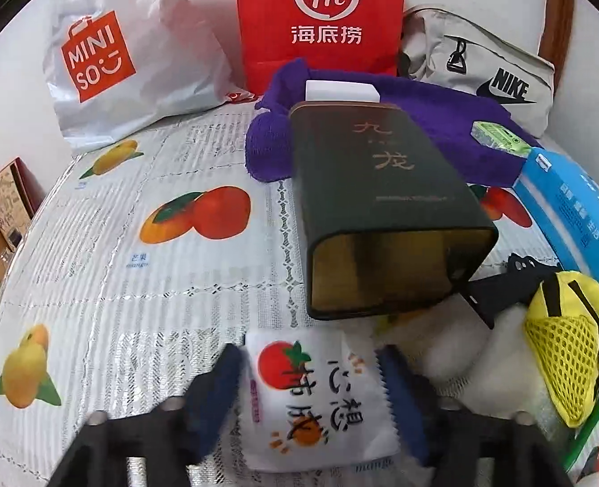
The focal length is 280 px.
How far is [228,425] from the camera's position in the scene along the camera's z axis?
0.095m

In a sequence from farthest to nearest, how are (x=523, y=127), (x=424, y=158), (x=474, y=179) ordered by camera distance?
1. (x=523, y=127)
2. (x=474, y=179)
3. (x=424, y=158)

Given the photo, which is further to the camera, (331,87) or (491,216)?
(331,87)

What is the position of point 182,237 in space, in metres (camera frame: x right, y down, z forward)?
(-0.076, -0.005, 0.169)

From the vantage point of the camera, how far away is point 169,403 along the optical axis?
7.1 centimetres

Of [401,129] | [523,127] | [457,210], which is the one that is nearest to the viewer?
[457,210]

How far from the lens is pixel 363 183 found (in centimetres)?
10.0

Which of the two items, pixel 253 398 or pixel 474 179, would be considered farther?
pixel 474 179

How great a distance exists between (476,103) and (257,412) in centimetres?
46.9

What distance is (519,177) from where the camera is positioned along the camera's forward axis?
198 mm

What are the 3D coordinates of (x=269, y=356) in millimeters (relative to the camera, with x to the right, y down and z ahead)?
(-14, 51, 117)

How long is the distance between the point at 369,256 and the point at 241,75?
37.5 centimetres

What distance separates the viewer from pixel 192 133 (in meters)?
0.272

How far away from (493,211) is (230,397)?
0.230 meters

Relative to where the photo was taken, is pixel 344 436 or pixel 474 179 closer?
pixel 344 436

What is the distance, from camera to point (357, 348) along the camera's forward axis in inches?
4.69

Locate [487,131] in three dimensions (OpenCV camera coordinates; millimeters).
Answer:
(217, -141, 250)

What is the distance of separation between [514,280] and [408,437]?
10.3 centimetres

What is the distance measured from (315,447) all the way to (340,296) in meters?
0.066

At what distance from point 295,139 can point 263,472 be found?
15.5 centimetres

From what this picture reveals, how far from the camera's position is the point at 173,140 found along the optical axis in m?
0.264

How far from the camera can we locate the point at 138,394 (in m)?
0.102

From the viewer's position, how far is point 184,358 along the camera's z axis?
4.58 inches
